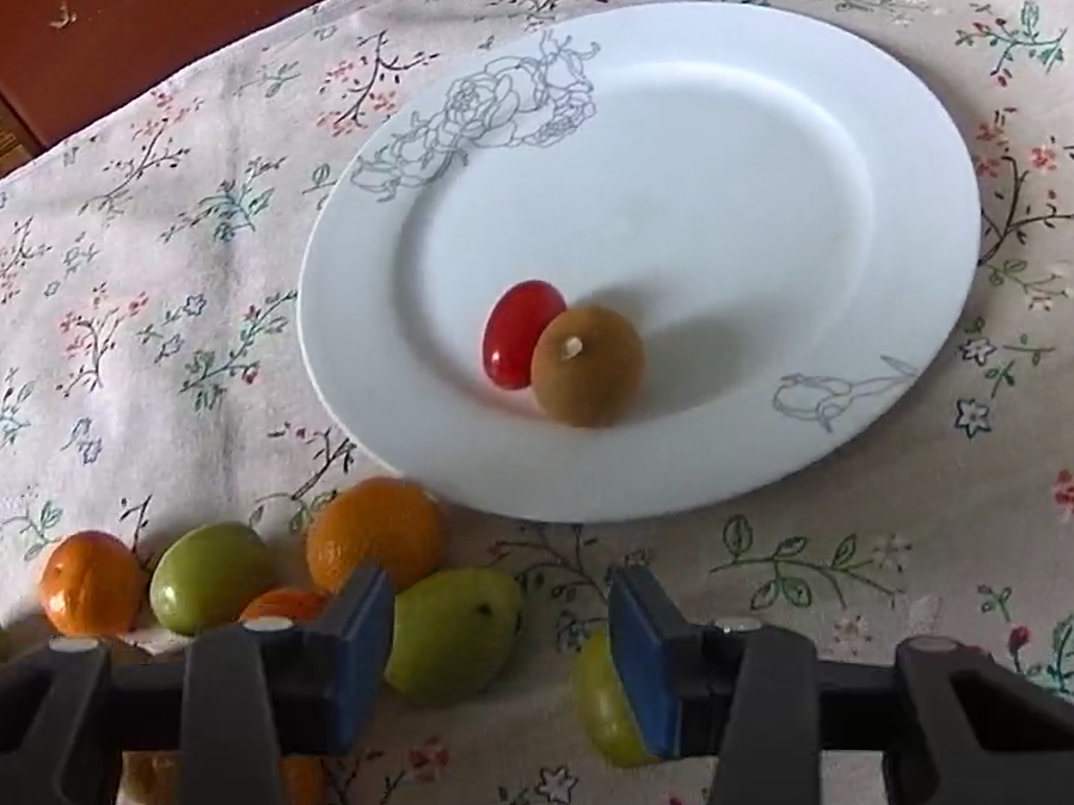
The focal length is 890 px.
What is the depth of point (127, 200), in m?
0.367
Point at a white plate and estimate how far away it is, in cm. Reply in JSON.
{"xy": [747, 147], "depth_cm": 26.2}
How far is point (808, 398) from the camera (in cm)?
19.9
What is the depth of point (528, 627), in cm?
20.2
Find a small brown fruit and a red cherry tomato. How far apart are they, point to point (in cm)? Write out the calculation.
Small brown fruit: pixel (588, 364), depth ≈ 20.6 cm
Red cherry tomato: pixel (523, 315), depth ≈ 23.0 cm
Offset in the image plane ≈ 1.9 cm
Depth offset = 23.0 − 20.6 = 2.4 cm
Total distance = √(offset in the image plane² + depth offset²) = √(1.9² + 2.4²) = 3.1 cm
